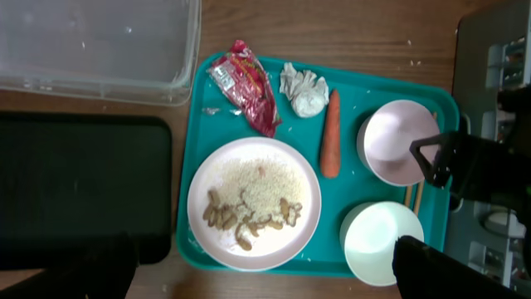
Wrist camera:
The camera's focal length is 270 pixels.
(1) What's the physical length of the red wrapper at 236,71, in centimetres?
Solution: 11.8 centimetres.
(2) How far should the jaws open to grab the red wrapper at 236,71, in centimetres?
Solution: The red wrapper at 236,71: about 5.8 centimetres.
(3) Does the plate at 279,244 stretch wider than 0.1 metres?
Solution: Yep.
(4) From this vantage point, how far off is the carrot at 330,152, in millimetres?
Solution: I'd say 384 millimetres.
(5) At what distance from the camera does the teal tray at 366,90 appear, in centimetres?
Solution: Approximately 41.5 centimetres.
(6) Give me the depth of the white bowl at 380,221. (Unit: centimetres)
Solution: 39.8 centimetres or so.
